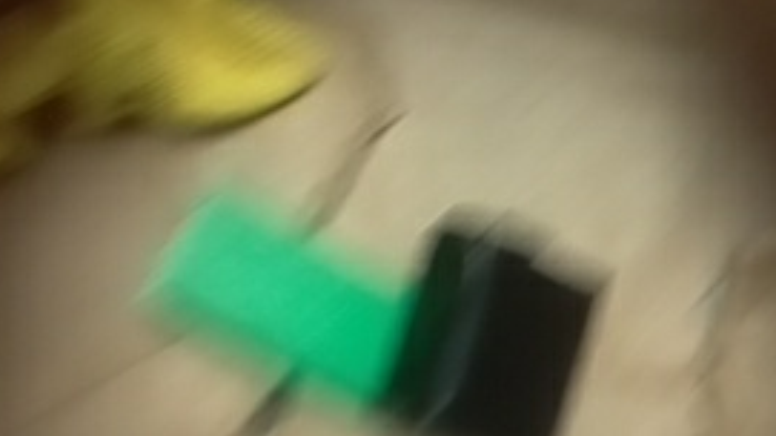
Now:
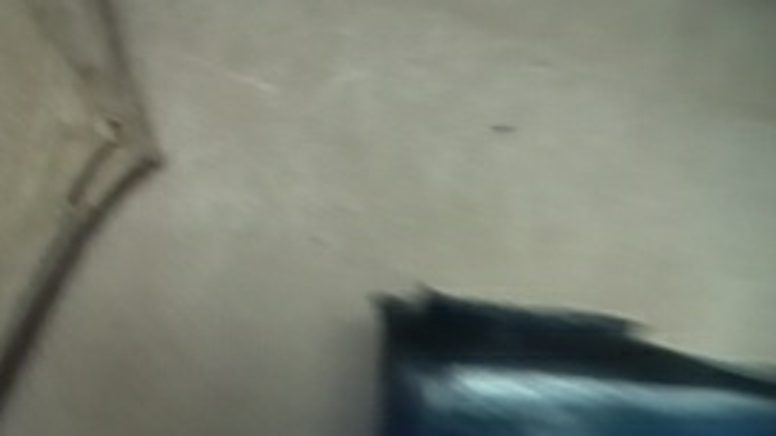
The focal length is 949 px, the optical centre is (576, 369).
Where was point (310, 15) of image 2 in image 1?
[445, 64]
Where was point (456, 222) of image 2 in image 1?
[503, 142]
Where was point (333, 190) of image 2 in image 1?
[455, 130]
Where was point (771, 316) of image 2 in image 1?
[636, 178]
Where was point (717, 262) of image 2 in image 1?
[611, 156]
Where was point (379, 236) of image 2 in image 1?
[473, 148]
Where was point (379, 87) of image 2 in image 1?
[472, 90]
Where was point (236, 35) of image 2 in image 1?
[418, 73]
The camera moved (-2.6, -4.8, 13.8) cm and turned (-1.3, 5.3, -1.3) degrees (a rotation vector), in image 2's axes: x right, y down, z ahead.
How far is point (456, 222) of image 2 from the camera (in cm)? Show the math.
Match in image 1: (503, 142)
Lens distortion: small
Without the rotation = (503, 142) rotated by (1.3, -5.3, 1.3) degrees = (419, 114)
Shift in y = 114 − 222 = -108 px
Pixels from centre = 114 − 369 = -255 px
Depth = (focal length × move down − pixels from centre × move ahead) ÷ shift = (949 × (-4.8) − (-255) × 13.8) ÷ (-108) = (-4555.2 − (-3519)) ÷ (-108) = -1036.2 ÷ (-108) = 9.6 cm
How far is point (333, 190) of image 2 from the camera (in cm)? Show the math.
Match in image 1: (455, 130)
Lens distortion: small
Without the rotation = (455, 130) rotated by (1.3, -5.3, 1.3) degrees = (369, 99)
Shift in y = 99 − 190 = -91 px
Pixels from centre = 99 − 369 = -270 px
Depth = (focal length × move down − pixels from centre × move ahead) ÷ shift = (949 × (-4.8) − (-270) × 13.8) ÷ (-91) = (-4555.2 − (-3726)) ÷ (-91) = -829.2 ÷ (-91) = 9.1 cm
